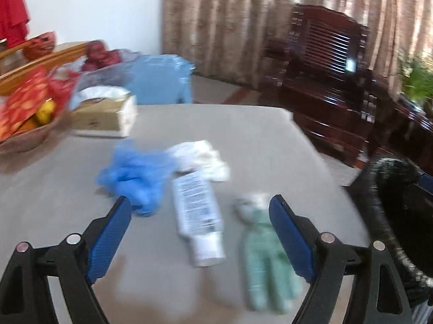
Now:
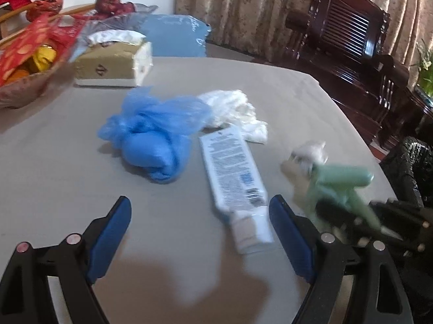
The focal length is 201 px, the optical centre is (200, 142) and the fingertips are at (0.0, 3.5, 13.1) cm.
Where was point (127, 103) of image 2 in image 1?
[115, 157]
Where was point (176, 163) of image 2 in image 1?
[152, 202]
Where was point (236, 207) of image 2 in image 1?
[196, 233]
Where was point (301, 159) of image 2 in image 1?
[246, 204]
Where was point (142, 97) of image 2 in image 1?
[127, 151]
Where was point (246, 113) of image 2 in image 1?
[209, 159]
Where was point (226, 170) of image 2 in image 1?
[190, 205]
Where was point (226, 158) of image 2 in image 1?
[190, 197]
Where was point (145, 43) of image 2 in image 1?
[130, 98]
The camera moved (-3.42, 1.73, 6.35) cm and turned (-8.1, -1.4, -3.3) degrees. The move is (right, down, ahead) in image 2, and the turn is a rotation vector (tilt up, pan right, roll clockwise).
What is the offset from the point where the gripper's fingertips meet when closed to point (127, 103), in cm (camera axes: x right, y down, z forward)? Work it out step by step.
Match in image 1: (115, 157)
Lens distortion: too large to triangulate
Depth: about 20.8 cm
Right of the camera: about -8.0 cm
Down from the camera: about -4.3 cm
Offset = (right, down, depth) - fingertips = (-8.0, -4.3, 20.8) - (0.0, 3.5, 13.1) = (-8.0, -7.8, 7.7) cm
Between the fingers? no
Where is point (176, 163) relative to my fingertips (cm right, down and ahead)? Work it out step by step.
Match in image 1: (152, 202)
Lens distortion: too large to triangulate
Depth: about 17.4 cm
Right of the camera = (x - centre x) * depth / focal length = (176 - 200) * 17.4 / 201 = -2.1 cm
Down from the camera = (y - centre y) * depth / focal length = (163 - 142) * 17.4 / 201 = 1.8 cm
Offset = (right, down, depth) - fingertips = (-2.1, 1.8, 17.4) - (0.0, 3.5, 13.1) = (-2.1, -1.7, 4.3) cm
Between the fingers? no
